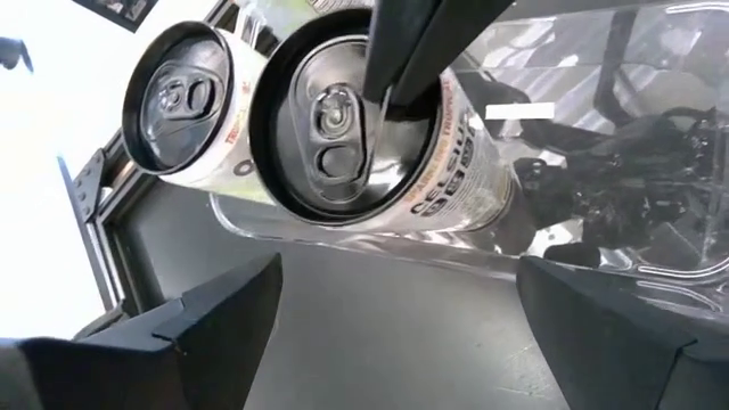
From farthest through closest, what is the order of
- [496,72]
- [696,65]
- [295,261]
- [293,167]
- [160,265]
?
[160,265], [295,261], [496,72], [696,65], [293,167]

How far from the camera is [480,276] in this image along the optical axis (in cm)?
22.8

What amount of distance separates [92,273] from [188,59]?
357mm

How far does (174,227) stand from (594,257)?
0.35 meters

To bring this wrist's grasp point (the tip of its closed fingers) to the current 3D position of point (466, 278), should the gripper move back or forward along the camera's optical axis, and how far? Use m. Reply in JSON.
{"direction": "forward", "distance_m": 0.122}

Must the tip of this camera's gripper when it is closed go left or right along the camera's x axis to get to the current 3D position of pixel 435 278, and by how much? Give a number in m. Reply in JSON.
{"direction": "right", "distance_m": 0.034}

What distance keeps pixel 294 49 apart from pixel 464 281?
17.0 cm

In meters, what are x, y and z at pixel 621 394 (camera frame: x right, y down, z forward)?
(0.048, 0.035, 0.069)

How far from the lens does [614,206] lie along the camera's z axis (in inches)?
7.89

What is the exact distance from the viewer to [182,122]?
126 mm

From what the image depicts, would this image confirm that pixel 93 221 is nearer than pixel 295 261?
No

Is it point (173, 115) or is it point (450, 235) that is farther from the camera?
point (450, 235)

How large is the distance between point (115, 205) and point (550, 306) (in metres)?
0.42

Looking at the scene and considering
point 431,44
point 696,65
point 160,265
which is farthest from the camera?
point 160,265

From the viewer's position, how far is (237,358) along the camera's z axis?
79mm

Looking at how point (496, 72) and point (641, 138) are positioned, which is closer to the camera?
point (641, 138)

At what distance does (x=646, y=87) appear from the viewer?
20.1cm

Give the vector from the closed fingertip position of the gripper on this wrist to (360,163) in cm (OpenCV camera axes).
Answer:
(-1.2, -3.2, 0.1)

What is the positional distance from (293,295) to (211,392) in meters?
0.22

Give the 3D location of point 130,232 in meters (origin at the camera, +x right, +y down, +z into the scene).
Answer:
(-0.253, 0.026, 0.390)

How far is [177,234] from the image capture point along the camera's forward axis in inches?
14.09

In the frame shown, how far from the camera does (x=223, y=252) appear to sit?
0.33 m

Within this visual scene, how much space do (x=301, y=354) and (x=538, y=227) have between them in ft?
0.63

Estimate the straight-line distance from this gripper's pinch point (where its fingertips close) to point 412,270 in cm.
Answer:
14.1

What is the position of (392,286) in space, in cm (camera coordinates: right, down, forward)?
(1.7, 5.4, 25.3)

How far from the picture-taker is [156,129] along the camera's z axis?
5.13 inches

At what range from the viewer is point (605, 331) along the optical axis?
0.238 feet
